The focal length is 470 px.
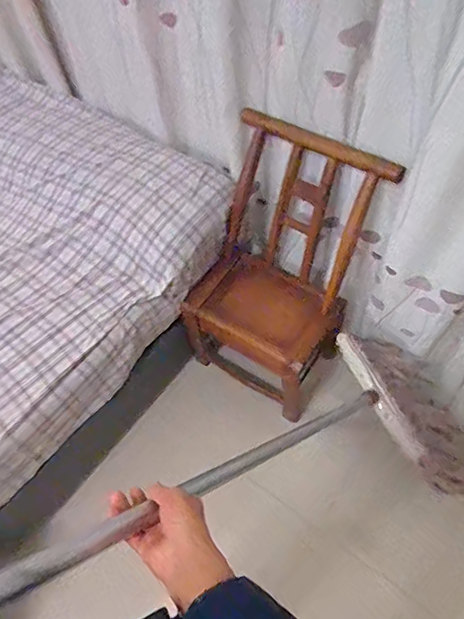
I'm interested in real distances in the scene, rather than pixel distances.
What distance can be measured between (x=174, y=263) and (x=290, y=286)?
0.386 metres

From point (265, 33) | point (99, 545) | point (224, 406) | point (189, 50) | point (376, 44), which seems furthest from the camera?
point (224, 406)

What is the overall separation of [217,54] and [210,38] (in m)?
0.040

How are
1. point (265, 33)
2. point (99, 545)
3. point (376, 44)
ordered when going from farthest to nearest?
point (265, 33), point (376, 44), point (99, 545)

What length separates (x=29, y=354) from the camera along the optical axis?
119.7 centimetres

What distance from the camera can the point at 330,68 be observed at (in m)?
1.005

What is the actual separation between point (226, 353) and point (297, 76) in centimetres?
93.8

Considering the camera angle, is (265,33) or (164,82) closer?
(265,33)

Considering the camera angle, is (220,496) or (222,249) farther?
(222,249)

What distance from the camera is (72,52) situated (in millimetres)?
1503

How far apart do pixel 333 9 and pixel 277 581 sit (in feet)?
4.338

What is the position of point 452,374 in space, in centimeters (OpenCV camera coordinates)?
(61.1, 18.1, 130.1)

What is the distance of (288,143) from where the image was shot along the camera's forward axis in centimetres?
121.0

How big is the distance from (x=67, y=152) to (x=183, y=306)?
598 millimetres

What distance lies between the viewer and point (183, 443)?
1.658 meters

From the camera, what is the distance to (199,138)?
1.360 metres

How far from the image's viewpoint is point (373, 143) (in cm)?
106.9

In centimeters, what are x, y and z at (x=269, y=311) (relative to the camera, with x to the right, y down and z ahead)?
(11.8, 0.5, 146.4)

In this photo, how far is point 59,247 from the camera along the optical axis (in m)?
1.364

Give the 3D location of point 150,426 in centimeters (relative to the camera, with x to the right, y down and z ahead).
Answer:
(-28.7, 40.9, 164.1)

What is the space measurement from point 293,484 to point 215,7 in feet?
4.036

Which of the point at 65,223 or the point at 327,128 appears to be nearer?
the point at 327,128

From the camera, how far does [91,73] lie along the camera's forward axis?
152.4cm
